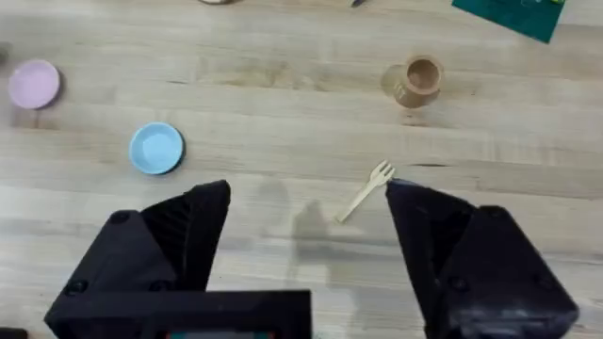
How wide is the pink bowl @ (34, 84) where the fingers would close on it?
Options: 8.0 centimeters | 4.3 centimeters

8.0 centimeters

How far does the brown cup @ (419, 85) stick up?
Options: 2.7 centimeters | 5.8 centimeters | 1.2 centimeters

5.8 centimeters

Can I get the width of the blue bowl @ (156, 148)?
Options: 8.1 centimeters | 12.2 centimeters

8.1 centimeters

